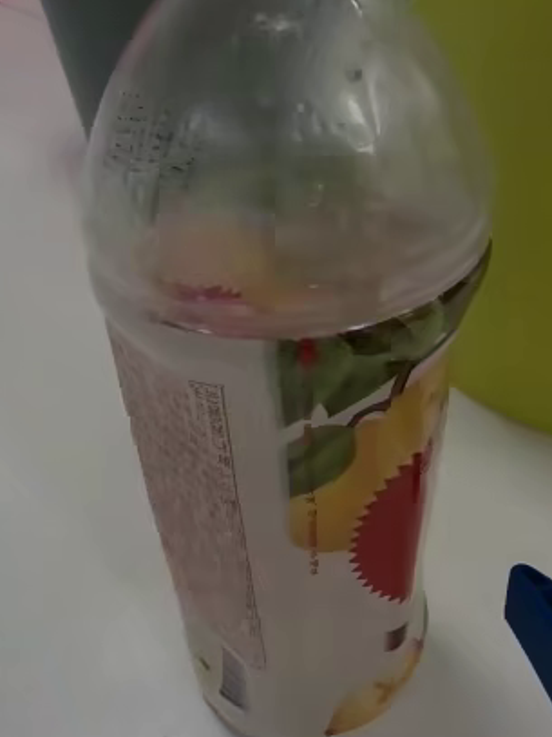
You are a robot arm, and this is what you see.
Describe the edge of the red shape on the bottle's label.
The red shape has a jagged, sawtooth edge.
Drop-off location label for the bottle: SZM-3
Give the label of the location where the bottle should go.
The bottle should go to the location labeled SZM-3.
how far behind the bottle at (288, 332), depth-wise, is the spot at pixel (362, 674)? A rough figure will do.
3 inches
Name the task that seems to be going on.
Possibly approaching or grasping a bottle.
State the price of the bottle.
Can't tell from the photo.
